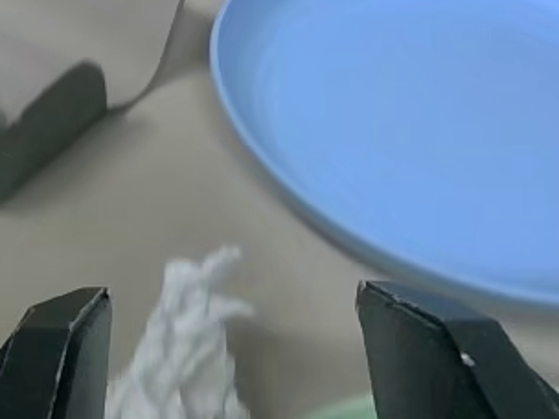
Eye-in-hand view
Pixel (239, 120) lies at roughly 22.0 centimeters from the camera.
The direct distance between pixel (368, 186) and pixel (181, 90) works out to 7.5 centimeters.
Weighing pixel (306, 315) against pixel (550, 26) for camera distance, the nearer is pixel (306, 315).
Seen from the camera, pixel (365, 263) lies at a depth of 22.2 centimeters.
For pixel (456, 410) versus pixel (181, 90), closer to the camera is pixel (456, 410).
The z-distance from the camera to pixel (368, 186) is 24.5 centimeters.
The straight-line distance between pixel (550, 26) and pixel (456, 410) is 28.3 centimeters.
